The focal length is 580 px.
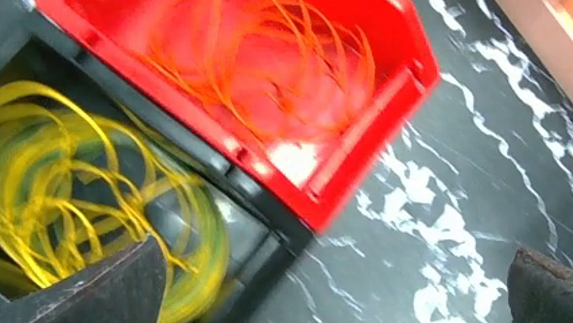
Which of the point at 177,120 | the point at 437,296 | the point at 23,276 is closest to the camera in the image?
the point at 177,120

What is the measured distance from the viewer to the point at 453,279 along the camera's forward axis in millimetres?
356

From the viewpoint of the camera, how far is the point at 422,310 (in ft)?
1.16

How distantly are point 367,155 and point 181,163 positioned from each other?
0.11 metres

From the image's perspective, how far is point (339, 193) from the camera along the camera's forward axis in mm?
318

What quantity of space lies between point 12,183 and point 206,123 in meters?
0.12

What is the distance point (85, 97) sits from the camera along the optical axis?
337 mm

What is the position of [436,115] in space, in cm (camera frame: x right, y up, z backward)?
(9.7, 3.0, -36.9)

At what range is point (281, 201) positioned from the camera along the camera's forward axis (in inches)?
11.51

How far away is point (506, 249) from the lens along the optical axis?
359 millimetres

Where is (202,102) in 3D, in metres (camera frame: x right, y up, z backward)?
(-0.049, 0.035, -0.355)

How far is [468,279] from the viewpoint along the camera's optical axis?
1.167ft

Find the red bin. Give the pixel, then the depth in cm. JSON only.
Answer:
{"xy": [237, 31], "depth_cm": 36.6}

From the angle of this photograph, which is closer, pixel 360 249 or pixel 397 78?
pixel 397 78

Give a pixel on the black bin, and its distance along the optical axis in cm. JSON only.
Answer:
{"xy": [184, 220], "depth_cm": 34.6}

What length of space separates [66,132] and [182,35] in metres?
0.09

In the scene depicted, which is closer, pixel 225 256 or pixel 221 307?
pixel 221 307

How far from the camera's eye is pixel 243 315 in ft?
1.03

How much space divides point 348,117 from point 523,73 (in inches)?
4.83
